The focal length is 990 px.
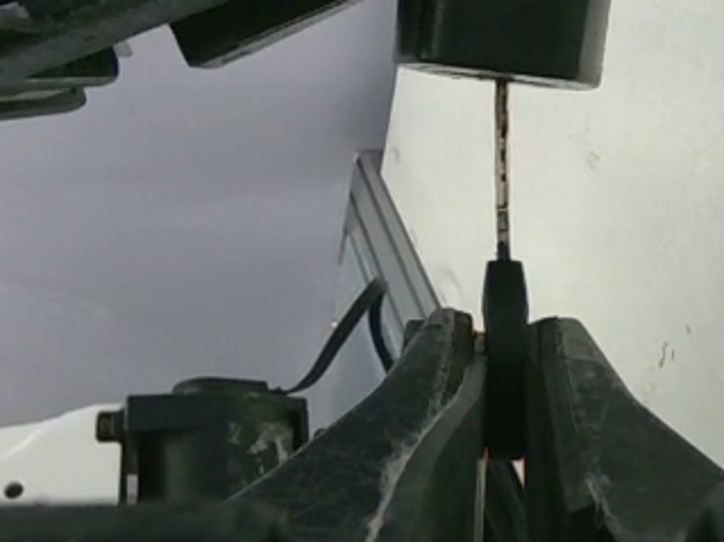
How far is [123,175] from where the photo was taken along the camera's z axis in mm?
679

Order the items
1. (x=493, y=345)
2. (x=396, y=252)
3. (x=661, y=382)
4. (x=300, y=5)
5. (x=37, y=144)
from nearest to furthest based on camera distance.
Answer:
1. (x=493, y=345)
2. (x=300, y=5)
3. (x=661, y=382)
4. (x=396, y=252)
5. (x=37, y=144)

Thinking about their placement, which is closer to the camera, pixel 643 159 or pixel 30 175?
pixel 643 159

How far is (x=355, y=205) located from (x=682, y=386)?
436mm

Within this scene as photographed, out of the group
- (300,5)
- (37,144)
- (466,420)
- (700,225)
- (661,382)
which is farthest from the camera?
(37,144)

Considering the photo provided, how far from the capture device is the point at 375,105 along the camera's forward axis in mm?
682

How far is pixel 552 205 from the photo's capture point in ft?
1.249

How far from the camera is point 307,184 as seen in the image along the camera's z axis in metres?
0.706

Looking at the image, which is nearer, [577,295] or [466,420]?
[466,420]

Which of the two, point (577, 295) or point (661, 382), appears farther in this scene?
point (577, 295)

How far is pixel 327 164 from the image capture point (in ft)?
2.297

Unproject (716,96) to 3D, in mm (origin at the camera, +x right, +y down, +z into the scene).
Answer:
(100, -50, 267)

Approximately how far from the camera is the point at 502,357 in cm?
12.9

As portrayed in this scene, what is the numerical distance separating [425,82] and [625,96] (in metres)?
0.248

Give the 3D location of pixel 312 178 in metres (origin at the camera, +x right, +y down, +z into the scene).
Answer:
(-0.032, -0.066, 0.704)

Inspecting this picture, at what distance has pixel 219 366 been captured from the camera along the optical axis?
2.536 feet

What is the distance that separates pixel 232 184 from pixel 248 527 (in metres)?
0.665

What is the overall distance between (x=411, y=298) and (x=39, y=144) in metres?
0.271

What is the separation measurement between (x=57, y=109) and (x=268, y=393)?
0.286 meters

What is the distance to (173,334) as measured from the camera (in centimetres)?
75.1

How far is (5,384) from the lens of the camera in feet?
2.451

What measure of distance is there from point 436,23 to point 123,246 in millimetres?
611

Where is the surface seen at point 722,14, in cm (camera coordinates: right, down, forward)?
(10.2, -7.3, 26.3)
